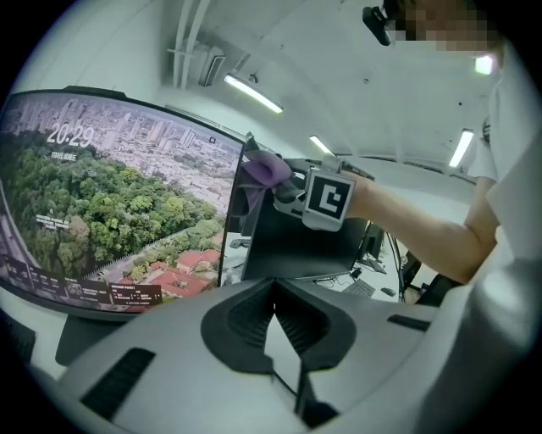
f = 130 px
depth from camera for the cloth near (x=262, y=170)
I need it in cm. 22.1 centimetres.
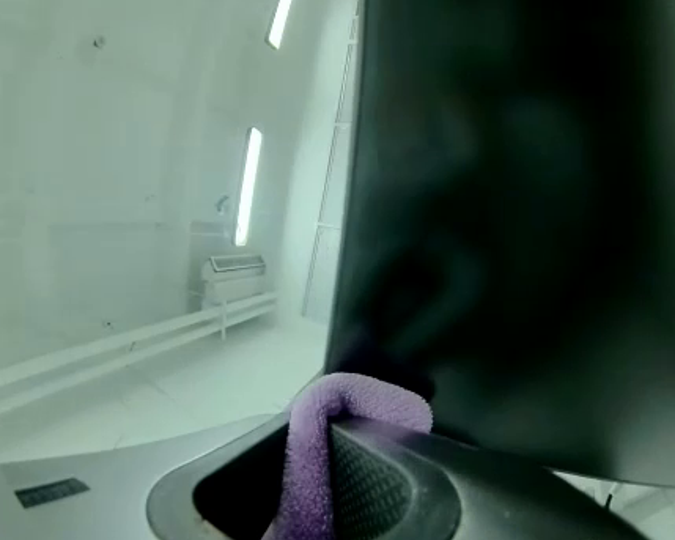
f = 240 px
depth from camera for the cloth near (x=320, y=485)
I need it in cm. 7.4 centimetres.
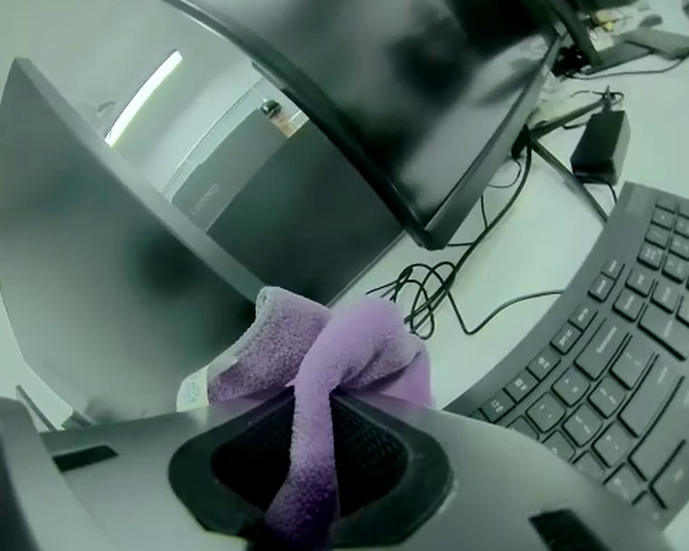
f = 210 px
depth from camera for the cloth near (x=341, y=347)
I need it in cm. 10.6 centimetres.
